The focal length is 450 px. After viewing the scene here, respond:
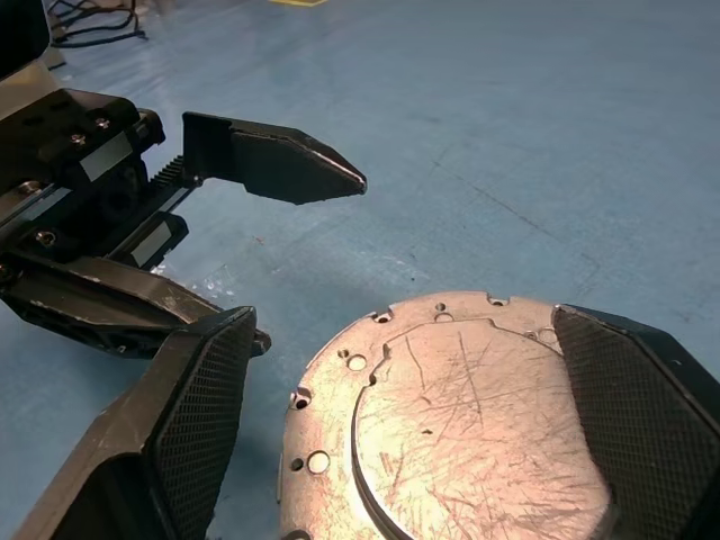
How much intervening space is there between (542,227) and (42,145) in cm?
19.4

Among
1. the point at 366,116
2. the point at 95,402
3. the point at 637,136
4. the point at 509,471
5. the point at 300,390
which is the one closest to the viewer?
the point at 509,471

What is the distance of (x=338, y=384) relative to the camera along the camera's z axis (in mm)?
100

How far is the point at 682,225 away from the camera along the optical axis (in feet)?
0.625

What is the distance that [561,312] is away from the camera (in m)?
0.099

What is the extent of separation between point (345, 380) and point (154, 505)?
4.7cm

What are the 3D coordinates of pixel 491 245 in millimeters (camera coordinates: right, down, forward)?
(63, -12, 203)

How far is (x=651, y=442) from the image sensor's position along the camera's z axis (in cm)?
6.7

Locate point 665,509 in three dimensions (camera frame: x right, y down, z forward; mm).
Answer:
(47, 36, 66)

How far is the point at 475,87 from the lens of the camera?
0.314 meters

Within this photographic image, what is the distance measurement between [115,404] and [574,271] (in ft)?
0.579

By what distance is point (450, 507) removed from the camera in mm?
79

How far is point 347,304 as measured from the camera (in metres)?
0.196

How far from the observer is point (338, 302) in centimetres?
19.8

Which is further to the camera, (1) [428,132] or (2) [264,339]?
(1) [428,132]

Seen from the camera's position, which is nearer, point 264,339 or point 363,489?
point 363,489

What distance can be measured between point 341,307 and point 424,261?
1.77 inches

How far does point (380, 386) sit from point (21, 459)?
155mm

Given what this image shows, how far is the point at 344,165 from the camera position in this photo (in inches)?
5.77

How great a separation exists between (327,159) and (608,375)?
10.2 cm

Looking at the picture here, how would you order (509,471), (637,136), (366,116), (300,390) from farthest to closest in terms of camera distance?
(366,116) → (637,136) → (300,390) → (509,471)

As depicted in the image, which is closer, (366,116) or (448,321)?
(448,321)

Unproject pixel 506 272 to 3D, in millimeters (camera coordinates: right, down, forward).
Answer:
(66, 0, 192)
